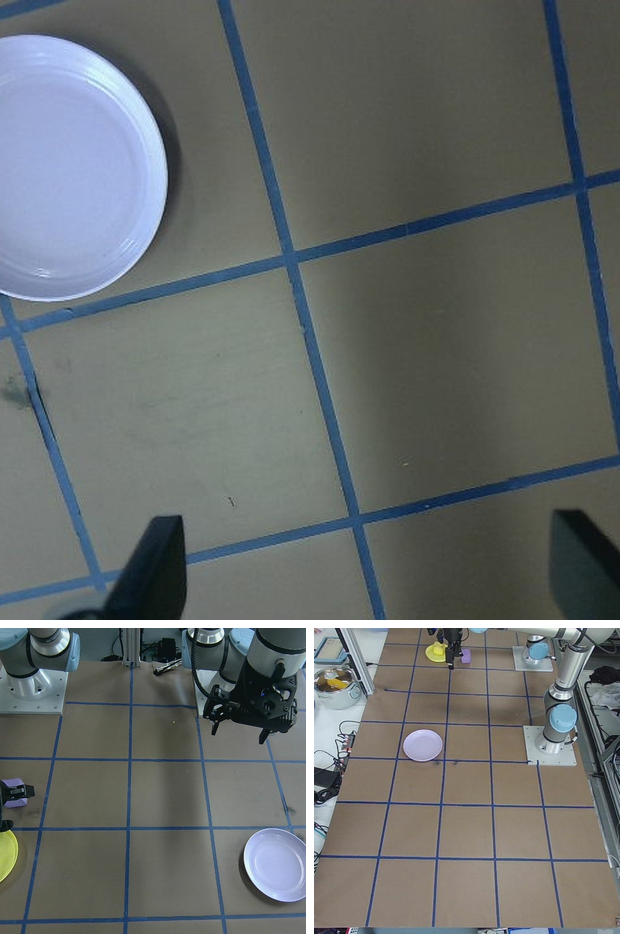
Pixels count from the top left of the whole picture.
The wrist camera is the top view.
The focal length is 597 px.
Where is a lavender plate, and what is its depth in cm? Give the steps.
Location: (37, 165)
Edge pixels: (37, 35), (37, 301)
Span in pixels = 301 - 35 = 266 px
Real span: about 20.0 cm
Depth = focal length * real span / span in pixels = 597 * 20.0 / 266 = 44.9 cm
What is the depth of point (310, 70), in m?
0.466
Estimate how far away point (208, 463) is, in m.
0.521
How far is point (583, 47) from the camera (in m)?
0.462
